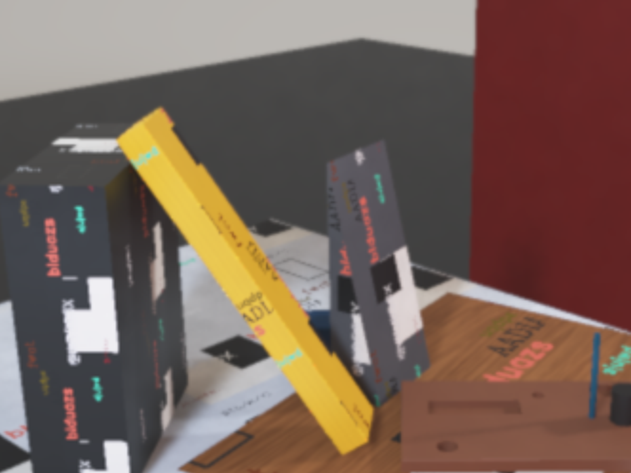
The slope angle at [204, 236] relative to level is 90°.
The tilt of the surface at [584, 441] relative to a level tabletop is 0°.
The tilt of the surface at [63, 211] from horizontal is 90°.
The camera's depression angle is 19°.
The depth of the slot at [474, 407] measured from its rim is 5 mm.
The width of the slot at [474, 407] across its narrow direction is 19 mm.
